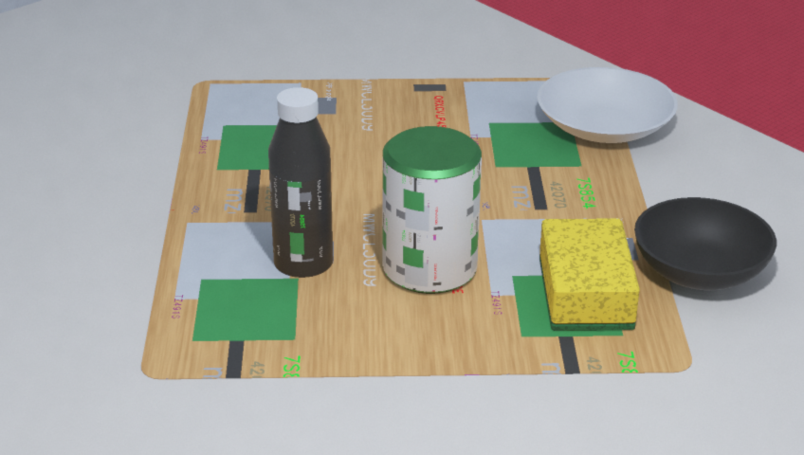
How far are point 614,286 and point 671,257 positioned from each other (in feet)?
0.362

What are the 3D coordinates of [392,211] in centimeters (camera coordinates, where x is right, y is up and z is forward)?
(-0.7, 1.2, 113.3)

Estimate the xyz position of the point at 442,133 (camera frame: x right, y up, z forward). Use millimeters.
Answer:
(30, 71, 1146)

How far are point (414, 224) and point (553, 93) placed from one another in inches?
12.70

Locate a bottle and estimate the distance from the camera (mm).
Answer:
(301, 187), 1132 mm

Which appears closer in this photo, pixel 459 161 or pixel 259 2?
pixel 459 161

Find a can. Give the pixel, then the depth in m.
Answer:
(430, 209), 1.114 m

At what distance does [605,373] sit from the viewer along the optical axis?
3.551ft

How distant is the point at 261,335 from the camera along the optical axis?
1.117 m

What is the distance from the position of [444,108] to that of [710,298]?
355mm

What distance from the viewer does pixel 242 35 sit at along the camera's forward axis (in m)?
1.532

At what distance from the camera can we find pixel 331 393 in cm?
106.2

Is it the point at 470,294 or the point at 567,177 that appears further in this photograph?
the point at 567,177

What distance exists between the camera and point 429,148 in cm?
112.7

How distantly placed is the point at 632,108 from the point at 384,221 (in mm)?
350

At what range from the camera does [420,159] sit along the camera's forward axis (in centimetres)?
111.4

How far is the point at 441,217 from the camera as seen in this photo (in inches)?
44.04

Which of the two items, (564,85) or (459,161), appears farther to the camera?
(564,85)

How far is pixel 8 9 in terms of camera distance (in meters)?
1.576
